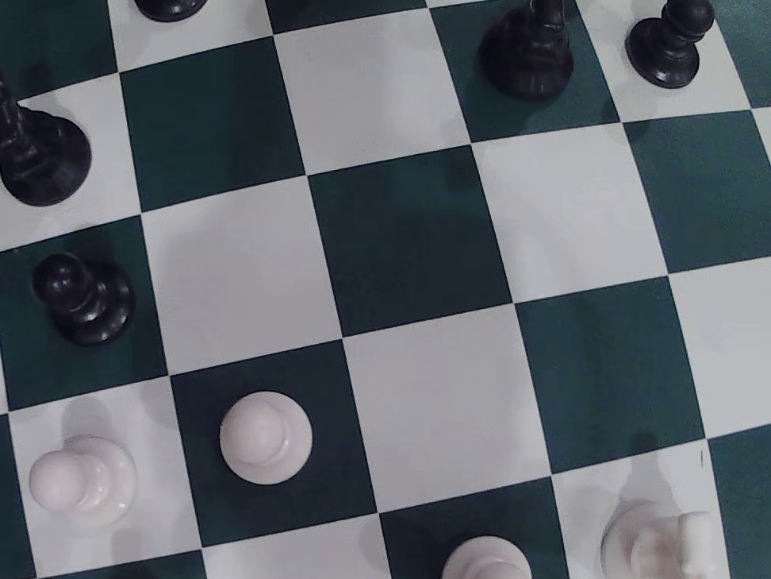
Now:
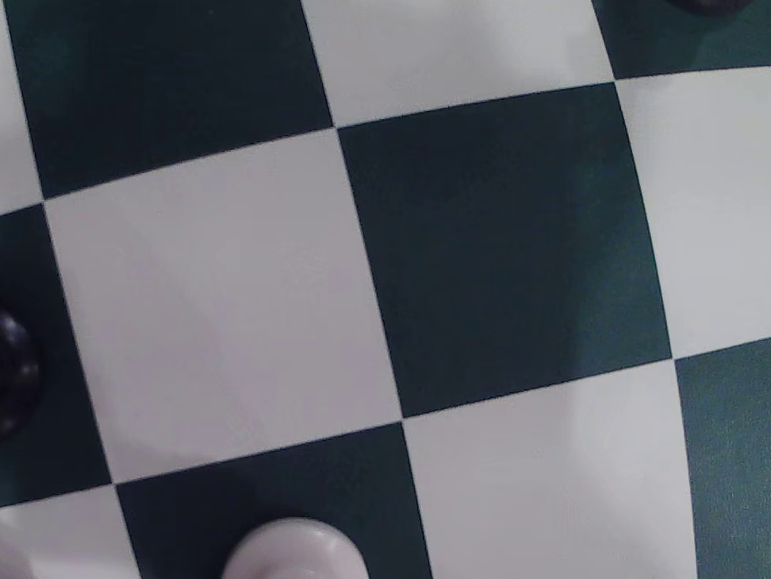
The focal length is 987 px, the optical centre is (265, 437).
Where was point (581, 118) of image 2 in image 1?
[447, 167]
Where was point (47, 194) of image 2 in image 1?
[143, 209]
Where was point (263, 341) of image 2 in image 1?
[262, 292]
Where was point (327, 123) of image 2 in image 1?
[302, 172]
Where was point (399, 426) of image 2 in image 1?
[340, 342]
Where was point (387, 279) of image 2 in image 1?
[334, 258]
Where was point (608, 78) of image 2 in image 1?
[467, 142]
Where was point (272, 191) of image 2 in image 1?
[270, 209]
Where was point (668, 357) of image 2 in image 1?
[509, 302]
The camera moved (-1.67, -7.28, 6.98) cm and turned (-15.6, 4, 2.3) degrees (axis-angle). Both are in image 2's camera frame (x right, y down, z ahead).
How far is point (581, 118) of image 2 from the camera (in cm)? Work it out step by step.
Match in image 1: (447, 167)
Lens distortion: too large to triangulate
Estimated depth ≈ 11.2 cm
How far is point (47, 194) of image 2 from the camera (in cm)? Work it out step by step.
Match in image 1: (143, 209)
Lens distortion: too large to triangulate
Estimated depth ≈ 11.7 cm
